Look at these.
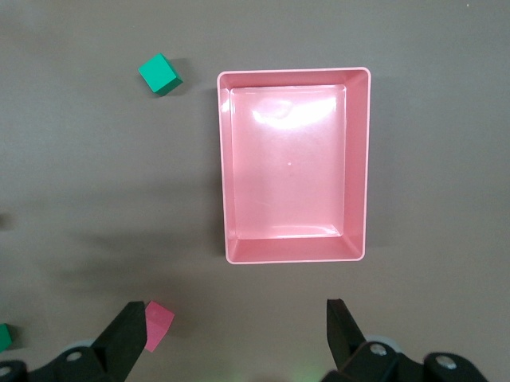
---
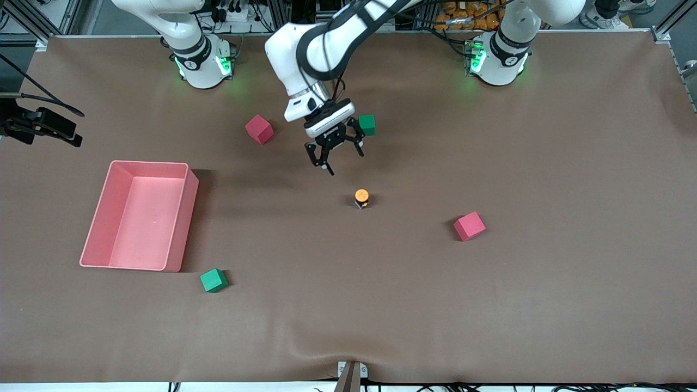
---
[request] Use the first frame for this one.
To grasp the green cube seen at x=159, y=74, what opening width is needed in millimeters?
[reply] 53
